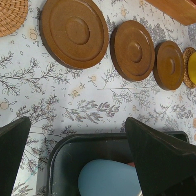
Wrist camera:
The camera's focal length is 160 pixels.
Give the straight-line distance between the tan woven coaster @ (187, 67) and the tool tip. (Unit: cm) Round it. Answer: 38
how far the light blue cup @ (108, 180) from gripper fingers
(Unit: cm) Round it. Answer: 9
